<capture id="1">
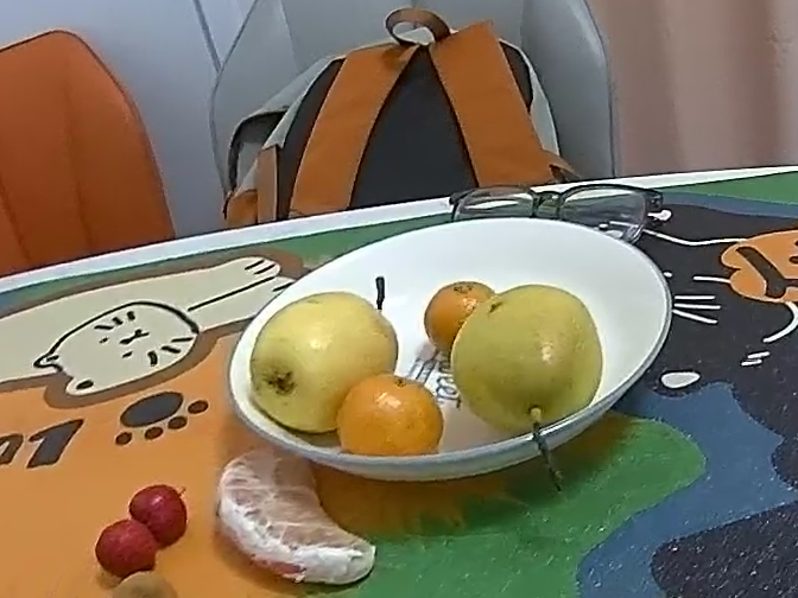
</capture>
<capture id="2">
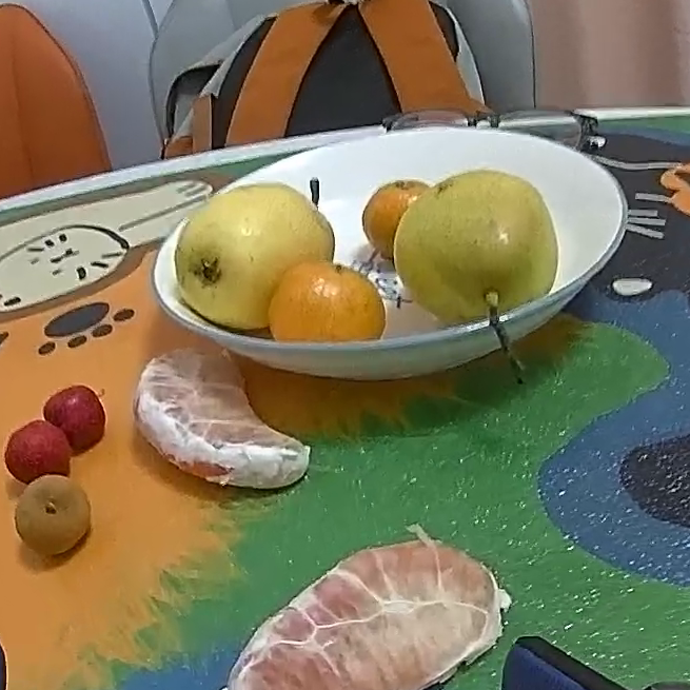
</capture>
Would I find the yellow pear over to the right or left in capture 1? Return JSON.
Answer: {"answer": "right"}
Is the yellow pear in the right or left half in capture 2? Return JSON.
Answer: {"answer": "left"}
